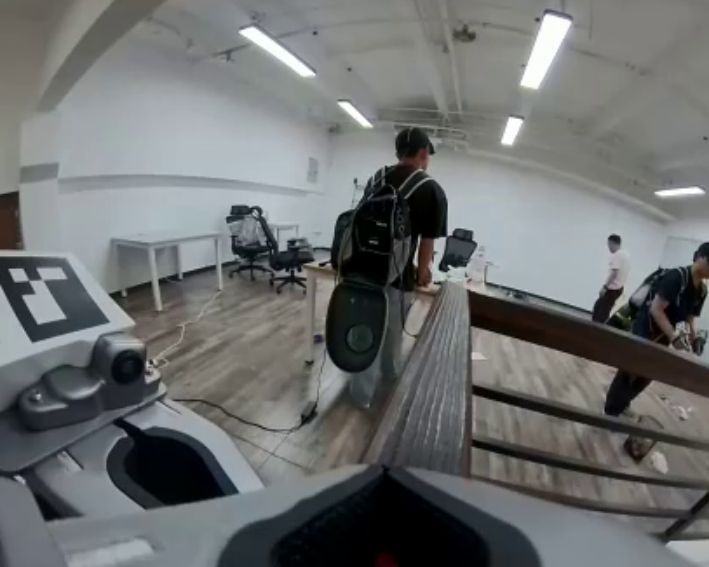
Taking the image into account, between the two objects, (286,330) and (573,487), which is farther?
(286,330)

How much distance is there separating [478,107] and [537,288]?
11.671 ft

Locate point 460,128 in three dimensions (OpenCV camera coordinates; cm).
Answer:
(190.1, -300.8, 459.7)

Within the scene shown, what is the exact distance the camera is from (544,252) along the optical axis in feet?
14.870

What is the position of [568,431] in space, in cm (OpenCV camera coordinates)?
(142.9, 93.1, 123.9)

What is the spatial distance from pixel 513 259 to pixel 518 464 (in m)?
4.619

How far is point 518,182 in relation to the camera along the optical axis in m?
4.610

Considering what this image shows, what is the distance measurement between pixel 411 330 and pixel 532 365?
1.241 metres

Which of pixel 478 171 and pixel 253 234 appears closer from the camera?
pixel 253 234

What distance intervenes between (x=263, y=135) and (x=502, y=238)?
468.8 centimetres

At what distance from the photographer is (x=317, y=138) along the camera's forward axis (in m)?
5.514

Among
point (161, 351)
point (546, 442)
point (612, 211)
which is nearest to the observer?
point (546, 442)

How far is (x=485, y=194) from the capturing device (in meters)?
4.867

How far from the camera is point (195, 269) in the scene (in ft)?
12.356

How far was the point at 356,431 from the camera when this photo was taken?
1250mm

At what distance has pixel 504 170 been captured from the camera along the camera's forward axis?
15.366ft

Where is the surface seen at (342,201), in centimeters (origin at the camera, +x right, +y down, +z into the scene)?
(-28.1, -181.8, 594.2)

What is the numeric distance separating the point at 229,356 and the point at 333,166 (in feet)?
17.045

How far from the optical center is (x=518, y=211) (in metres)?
4.660

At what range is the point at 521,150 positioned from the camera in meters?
4.423

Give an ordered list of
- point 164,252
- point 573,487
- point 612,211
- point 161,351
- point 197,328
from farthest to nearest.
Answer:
1. point 612,211
2. point 164,252
3. point 197,328
4. point 161,351
5. point 573,487

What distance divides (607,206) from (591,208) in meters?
0.360

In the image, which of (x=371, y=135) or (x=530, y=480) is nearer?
(x=530, y=480)
